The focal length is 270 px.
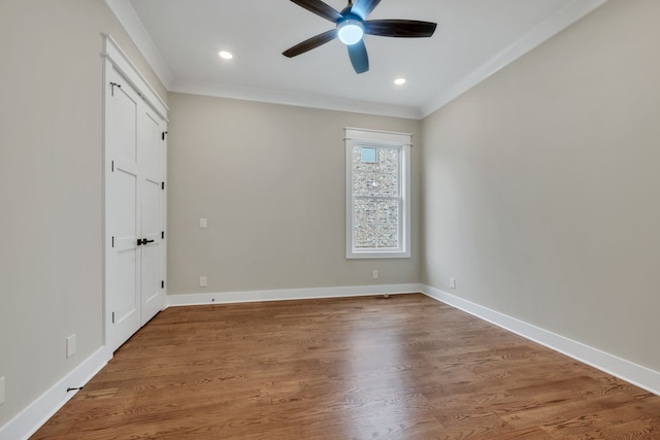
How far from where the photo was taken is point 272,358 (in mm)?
2178

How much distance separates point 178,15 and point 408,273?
13.5ft

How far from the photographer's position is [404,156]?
14.1 ft

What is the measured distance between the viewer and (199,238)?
3.55m

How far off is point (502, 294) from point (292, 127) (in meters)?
3.28

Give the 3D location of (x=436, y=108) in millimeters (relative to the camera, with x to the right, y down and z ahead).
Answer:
(1535, -1602, 3951)

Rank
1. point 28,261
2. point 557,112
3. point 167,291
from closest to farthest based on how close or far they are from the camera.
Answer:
point 28,261
point 557,112
point 167,291

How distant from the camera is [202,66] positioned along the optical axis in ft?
10.3

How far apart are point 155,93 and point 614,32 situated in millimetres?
4048

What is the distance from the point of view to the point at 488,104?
10.1 feet

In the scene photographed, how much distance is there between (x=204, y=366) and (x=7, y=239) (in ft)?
4.54

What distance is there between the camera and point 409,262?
429cm

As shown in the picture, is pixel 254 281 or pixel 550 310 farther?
pixel 254 281

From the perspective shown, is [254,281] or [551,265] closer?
[551,265]

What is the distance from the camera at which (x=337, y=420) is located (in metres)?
1.47

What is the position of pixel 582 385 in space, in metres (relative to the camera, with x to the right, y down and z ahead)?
(1.67, 1.10, 1.82)

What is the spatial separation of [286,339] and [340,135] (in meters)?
2.84

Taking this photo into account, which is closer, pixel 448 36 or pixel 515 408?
pixel 515 408

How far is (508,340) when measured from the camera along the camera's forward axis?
2551 millimetres

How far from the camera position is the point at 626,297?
1919 millimetres

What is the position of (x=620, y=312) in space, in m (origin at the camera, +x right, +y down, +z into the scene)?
(2.06, 0.66, 1.95)

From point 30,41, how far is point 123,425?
6.64 feet

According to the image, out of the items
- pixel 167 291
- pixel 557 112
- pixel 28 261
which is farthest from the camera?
pixel 167 291
